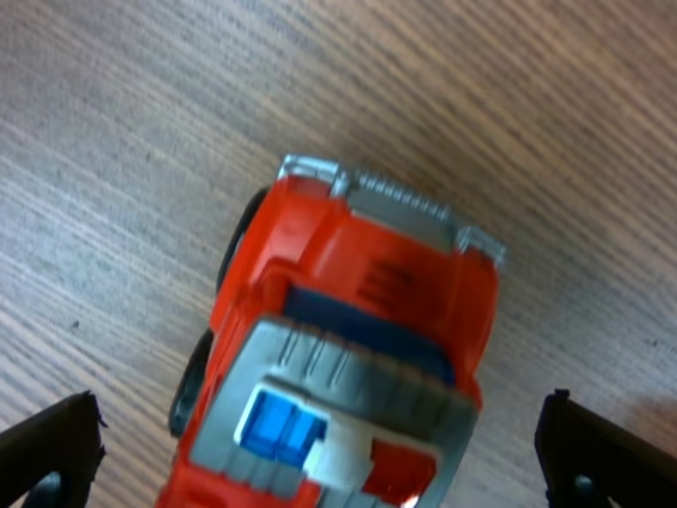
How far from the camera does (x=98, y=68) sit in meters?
0.121

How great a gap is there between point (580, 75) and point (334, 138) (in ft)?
0.212

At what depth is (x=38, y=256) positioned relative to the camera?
0.450ft

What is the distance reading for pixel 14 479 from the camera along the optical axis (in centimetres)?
6.8

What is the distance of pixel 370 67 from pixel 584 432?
9.5cm

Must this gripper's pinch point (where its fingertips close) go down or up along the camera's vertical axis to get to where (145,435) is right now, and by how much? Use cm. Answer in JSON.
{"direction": "down", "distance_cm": 2.9}

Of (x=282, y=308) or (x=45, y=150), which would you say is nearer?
(x=282, y=308)

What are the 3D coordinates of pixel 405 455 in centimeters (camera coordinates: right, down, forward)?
(1.0, 3.1, 7.0)

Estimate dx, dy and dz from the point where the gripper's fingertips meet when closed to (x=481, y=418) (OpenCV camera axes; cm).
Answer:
(5.0, 1.9, 5.3)

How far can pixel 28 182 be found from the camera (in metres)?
0.131

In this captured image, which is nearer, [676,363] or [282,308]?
[282,308]

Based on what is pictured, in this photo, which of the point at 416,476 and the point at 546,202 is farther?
the point at 546,202

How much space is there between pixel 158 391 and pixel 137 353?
0.015m

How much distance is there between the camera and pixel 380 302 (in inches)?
3.19

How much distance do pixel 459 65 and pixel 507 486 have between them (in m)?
0.134

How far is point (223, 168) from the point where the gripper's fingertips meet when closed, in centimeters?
7.2

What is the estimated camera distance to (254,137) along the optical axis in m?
0.125

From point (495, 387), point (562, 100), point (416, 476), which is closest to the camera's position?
point (416, 476)

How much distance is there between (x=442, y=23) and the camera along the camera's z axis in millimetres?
115

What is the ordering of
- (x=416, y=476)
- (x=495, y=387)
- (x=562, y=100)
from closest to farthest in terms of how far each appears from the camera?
(x=416, y=476)
(x=562, y=100)
(x=495, y=387)

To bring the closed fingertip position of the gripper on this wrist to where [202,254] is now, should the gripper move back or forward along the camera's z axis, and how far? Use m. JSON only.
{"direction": "forward", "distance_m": 0.040}

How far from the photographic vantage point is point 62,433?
8.0 centimetres

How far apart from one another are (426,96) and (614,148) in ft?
0.169

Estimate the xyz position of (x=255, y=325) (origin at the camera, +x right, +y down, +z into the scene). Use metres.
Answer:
(-0.012, 0.011, 0.068)

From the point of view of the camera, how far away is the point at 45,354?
147 millimetres

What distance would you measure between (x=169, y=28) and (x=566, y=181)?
0.113 m

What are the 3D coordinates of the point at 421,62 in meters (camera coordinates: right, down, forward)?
(0.021, -0.049, 0.118)
